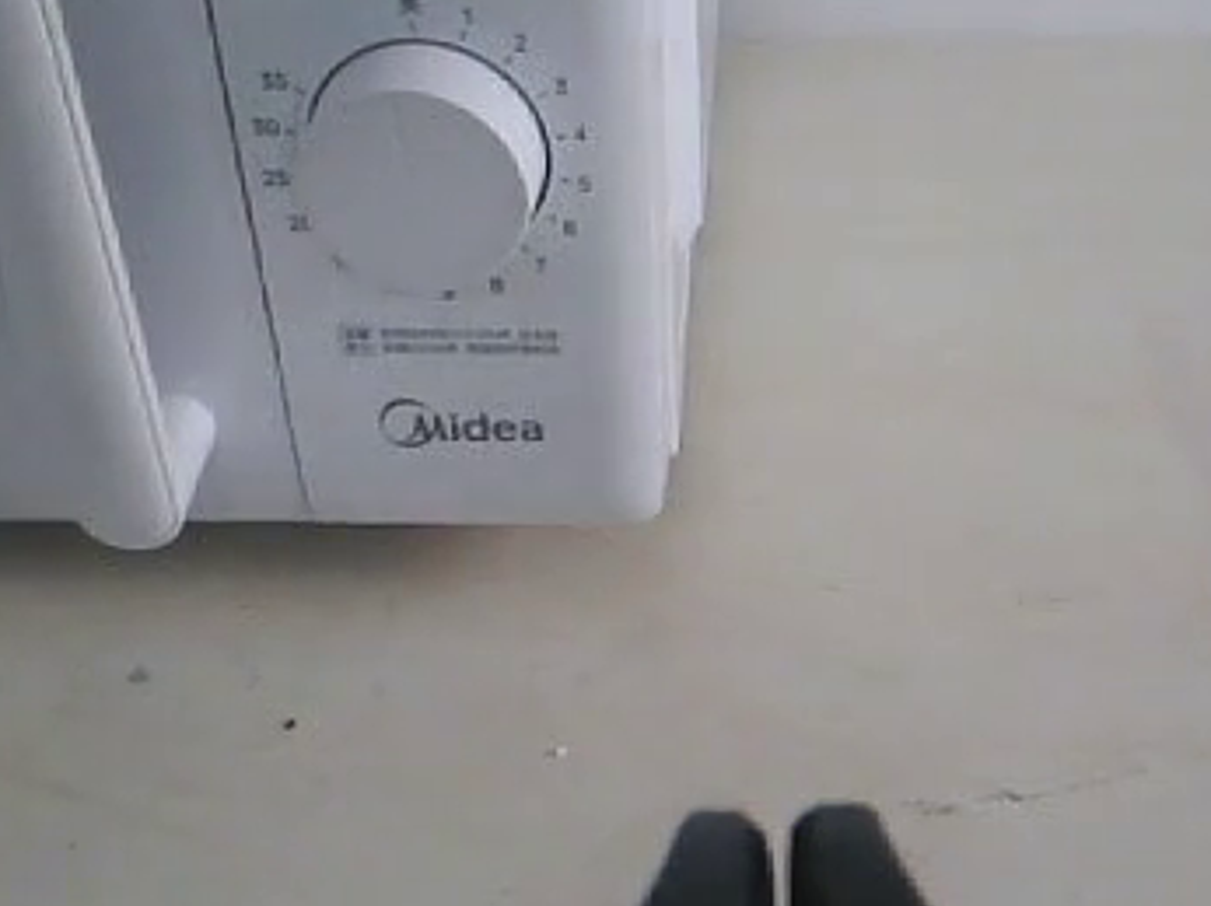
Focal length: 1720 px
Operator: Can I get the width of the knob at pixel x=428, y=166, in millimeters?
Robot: 44 millimeters
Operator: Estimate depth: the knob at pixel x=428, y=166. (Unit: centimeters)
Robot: 32.2 centimeters
